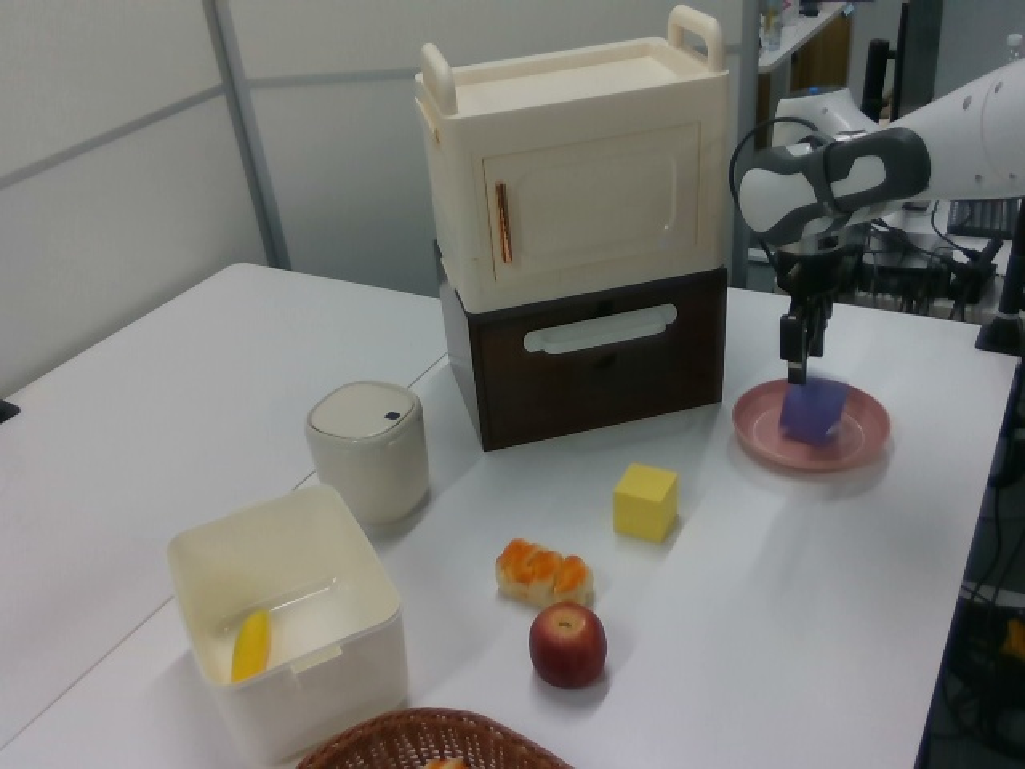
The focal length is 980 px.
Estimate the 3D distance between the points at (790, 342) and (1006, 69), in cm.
44.6
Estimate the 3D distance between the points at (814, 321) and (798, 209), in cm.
25.5
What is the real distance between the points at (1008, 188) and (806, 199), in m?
0.19
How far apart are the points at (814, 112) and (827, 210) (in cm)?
17.9
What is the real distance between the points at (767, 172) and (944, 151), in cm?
20.3
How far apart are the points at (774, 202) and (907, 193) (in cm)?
15.8
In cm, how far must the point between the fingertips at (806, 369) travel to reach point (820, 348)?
4.0
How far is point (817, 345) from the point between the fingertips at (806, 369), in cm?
4.1
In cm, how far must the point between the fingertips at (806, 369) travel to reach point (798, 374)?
5.3
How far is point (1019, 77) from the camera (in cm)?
74.7
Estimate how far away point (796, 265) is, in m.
1.15
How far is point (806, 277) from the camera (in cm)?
115.4
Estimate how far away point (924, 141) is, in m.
0.82
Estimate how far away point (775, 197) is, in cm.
98.2
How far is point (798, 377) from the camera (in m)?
1.21
